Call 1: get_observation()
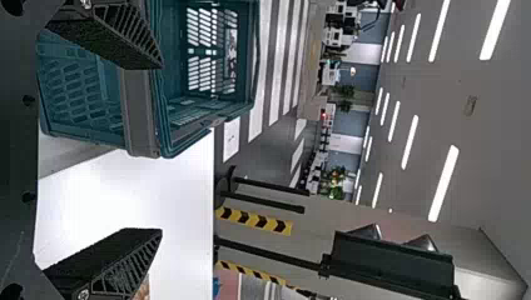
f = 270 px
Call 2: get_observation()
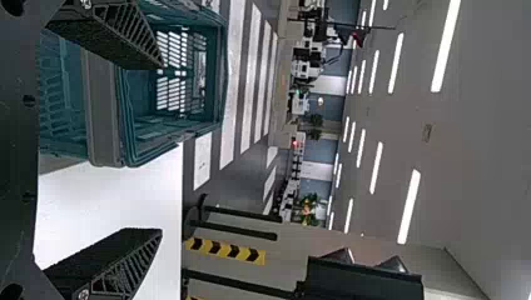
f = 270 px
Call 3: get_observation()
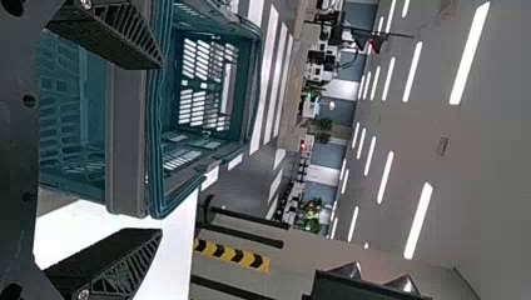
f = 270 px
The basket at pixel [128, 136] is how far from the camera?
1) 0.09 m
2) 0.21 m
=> 2) 0.21 m
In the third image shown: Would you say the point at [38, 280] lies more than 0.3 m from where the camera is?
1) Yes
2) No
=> 2) No
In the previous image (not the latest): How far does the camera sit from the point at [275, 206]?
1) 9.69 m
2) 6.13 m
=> 1) 9.69 m
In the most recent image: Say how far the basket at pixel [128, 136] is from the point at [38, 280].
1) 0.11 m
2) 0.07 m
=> 1) 0.11 m
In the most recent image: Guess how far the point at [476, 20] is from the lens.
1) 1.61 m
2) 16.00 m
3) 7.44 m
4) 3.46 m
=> 4) 3.46 m
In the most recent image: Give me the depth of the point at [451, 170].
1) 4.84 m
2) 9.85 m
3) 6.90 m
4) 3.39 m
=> 4) 3.39 m
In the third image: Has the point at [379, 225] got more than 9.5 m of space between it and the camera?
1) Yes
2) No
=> 2) No
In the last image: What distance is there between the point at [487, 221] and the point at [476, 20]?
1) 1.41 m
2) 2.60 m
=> 2) 2.60 m
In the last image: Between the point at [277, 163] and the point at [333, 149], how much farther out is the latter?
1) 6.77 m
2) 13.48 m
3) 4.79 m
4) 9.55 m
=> 3) 4.79 m
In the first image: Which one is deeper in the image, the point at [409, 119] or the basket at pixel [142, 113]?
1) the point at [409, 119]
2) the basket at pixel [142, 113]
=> 1) the point at [409, 119]
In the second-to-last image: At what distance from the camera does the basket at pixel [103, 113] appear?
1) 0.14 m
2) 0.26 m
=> 2) 0.26 m
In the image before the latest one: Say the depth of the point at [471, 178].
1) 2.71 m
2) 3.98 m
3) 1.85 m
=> 1) 2.71 m
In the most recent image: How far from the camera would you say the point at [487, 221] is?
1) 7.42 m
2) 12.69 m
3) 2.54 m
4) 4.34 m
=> 3) 2.54 m
